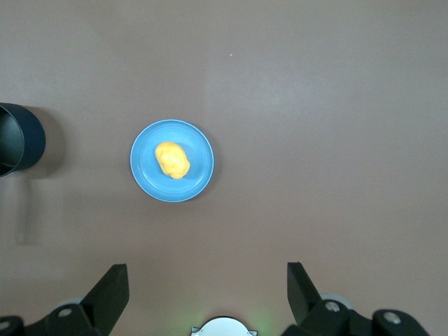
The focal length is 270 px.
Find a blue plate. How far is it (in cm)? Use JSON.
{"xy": [164, 188], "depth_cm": 66.6}
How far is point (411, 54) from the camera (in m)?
0.628
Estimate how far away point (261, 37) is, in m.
0.621
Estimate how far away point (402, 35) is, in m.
0.620
